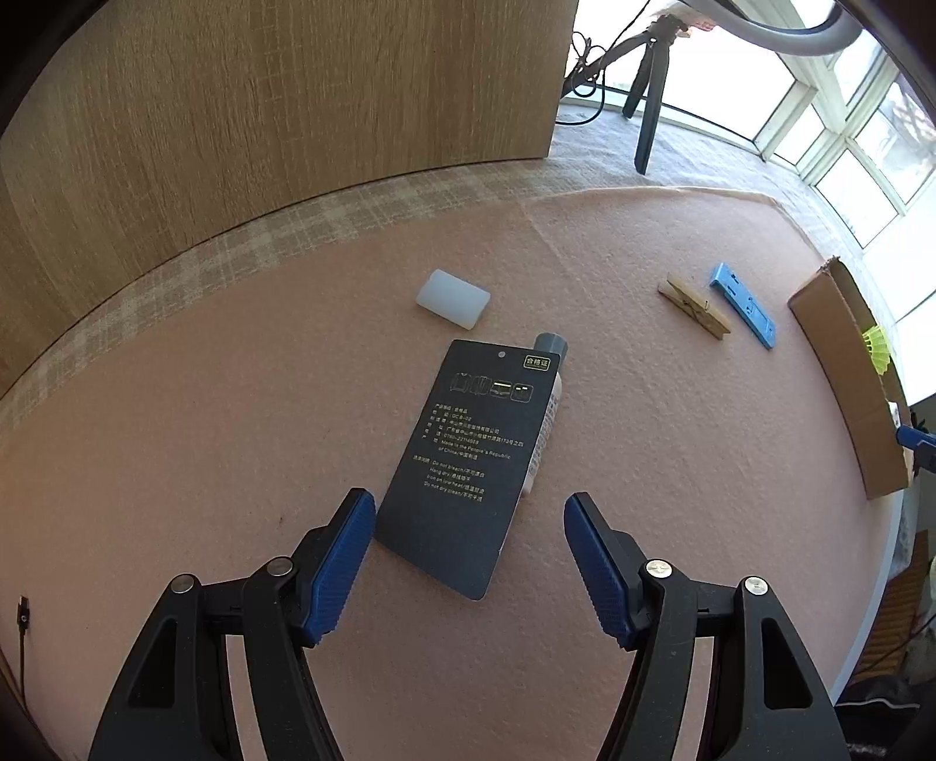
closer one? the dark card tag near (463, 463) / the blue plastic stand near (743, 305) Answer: The dark card tag.
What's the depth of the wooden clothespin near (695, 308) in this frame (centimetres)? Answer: 19.5 centimetres.
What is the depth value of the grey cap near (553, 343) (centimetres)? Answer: 15.4 centimetres.
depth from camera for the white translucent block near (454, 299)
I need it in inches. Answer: 6.2 inches.
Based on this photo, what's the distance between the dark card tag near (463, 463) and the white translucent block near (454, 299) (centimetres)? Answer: 7.3 centimetres.
